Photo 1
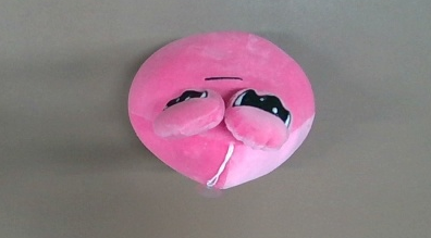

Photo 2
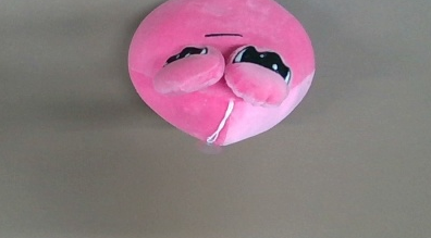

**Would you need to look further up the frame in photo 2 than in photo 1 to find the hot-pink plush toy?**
Yes

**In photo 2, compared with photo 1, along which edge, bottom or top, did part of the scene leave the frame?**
Top

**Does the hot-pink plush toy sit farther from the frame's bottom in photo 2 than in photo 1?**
Yes

